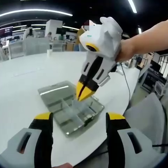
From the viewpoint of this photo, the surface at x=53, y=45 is 235.3 centimetres away.
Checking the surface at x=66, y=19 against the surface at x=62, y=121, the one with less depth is the surface at x=62, y=121.
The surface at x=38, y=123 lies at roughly 6.7 centimetres from the camera.
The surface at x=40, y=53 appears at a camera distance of 103.4 centimetres.
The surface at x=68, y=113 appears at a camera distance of 23.0 centimetres.
